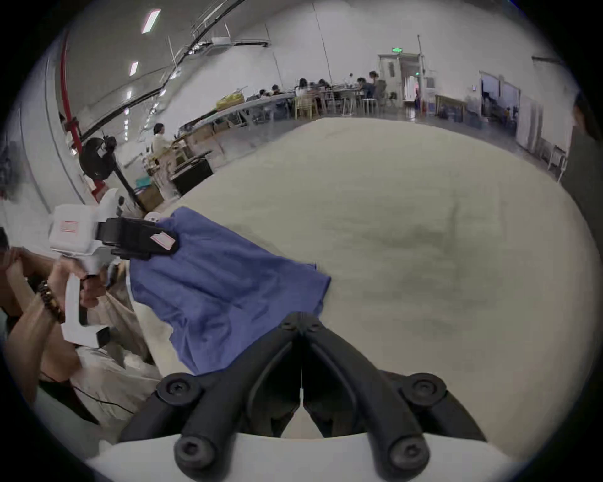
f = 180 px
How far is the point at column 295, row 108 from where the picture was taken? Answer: 426.5 cm.
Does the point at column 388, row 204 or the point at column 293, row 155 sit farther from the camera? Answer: The point at column 293, row 155.
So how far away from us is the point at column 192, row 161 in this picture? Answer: 140.1 cm.
